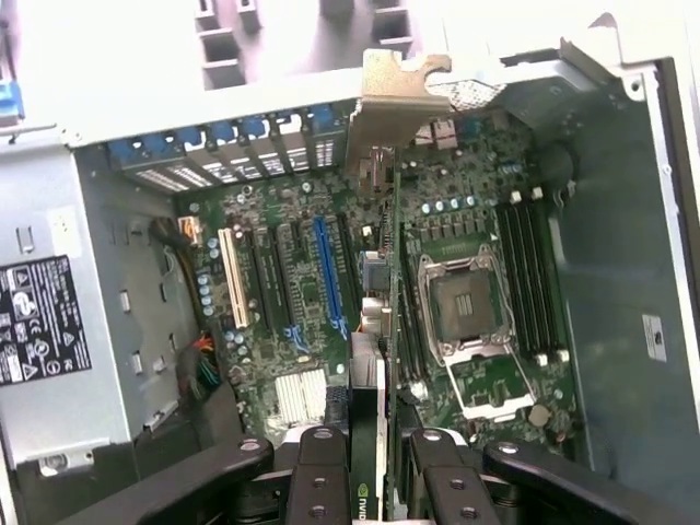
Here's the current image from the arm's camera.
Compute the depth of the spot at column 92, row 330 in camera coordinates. around 23.4 cm
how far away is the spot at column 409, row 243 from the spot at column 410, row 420 around 27.6 cm
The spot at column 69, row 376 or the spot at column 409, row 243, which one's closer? the spot at column 69, row 376
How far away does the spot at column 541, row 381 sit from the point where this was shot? around 39.7 cm
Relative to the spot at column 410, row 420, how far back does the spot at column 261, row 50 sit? around 26.9 cm
